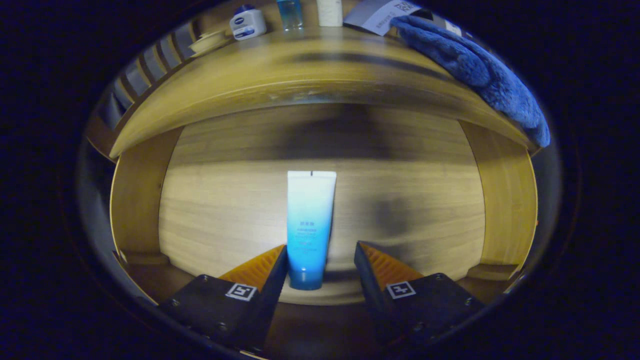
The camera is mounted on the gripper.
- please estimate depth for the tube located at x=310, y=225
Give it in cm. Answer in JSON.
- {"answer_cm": 12.9}
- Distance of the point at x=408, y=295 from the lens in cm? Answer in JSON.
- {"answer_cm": 5.3}
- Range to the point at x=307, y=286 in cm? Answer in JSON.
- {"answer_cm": 12.0}
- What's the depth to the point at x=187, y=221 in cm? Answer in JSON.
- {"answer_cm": 15.8}
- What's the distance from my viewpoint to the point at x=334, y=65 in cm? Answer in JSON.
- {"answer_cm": 6.2}
